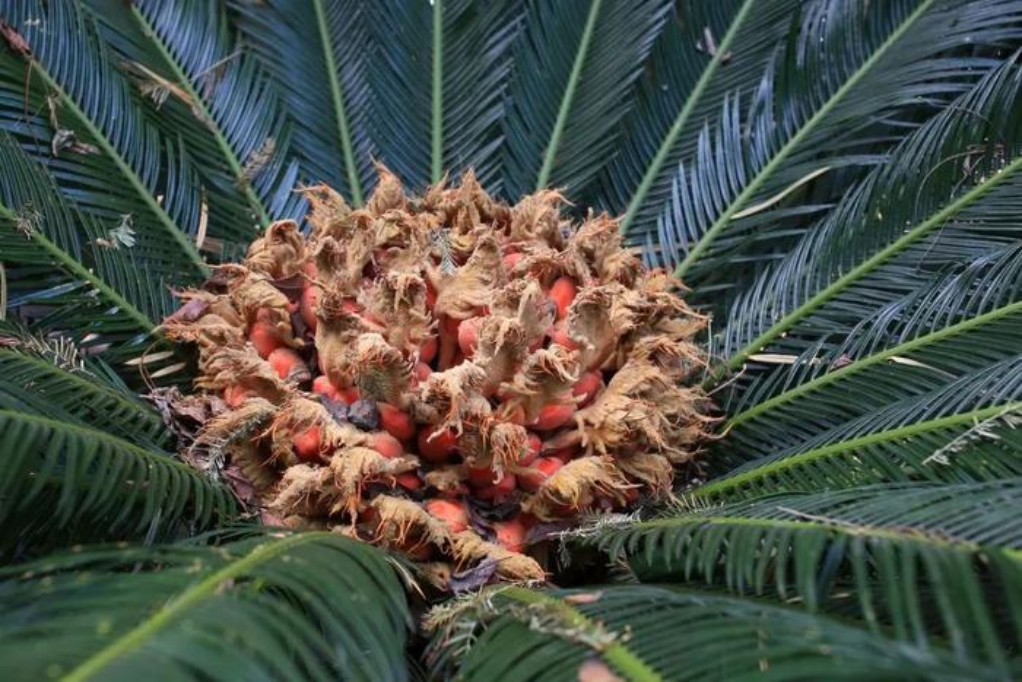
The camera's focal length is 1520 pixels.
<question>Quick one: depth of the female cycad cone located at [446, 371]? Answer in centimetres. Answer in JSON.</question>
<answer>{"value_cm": 102.8}</answer>
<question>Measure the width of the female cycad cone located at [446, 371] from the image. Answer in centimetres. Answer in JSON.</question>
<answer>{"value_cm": 38.0}</answer>
